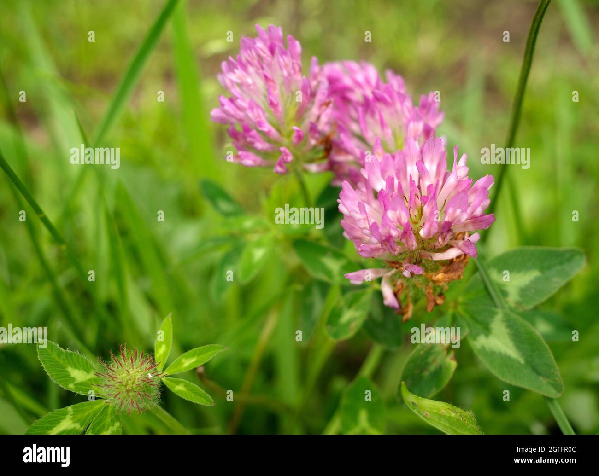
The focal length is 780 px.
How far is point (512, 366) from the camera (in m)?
0.147
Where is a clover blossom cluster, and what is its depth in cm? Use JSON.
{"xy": [360, 159], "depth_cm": 15.6}
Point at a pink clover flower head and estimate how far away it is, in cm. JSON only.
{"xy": [415, 215], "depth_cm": 14.0}
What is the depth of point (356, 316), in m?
0.157
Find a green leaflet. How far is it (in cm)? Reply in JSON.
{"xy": [527, 275], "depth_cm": 16.0}
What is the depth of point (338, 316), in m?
0.158
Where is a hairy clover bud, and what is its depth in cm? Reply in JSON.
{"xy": [131, 380], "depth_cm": 13.9}
